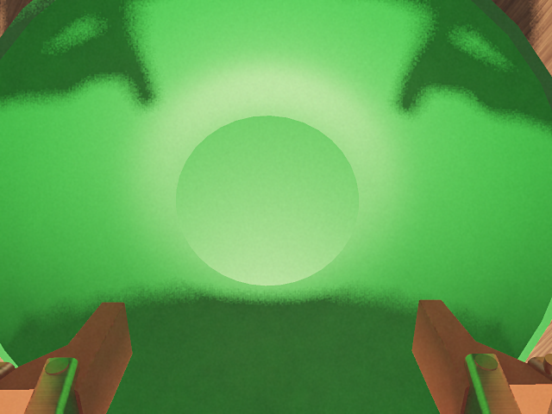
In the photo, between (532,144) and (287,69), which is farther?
(287,69)

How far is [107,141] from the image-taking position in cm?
16.0

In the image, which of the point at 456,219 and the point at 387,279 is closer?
the point at 456,219

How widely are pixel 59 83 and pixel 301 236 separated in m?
0.108

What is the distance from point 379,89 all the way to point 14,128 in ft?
0.392

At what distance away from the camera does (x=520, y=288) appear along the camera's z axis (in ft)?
0.494

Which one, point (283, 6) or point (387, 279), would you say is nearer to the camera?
point (283, 6)

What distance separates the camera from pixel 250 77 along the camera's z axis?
0.161 meters

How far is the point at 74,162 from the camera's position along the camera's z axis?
0.156 meters

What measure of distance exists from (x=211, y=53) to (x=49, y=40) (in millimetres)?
51

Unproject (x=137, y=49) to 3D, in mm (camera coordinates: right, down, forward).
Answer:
(-44, -50, 140)

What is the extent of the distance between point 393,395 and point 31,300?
0.143 metres

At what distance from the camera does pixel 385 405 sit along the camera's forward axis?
17.7 cm

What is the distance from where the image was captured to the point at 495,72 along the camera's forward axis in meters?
0.125

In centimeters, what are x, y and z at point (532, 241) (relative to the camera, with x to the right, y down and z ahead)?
(8.5, 1.2, 14.5)

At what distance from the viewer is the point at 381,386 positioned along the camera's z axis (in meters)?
0.182

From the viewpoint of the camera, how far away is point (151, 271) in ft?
0.618
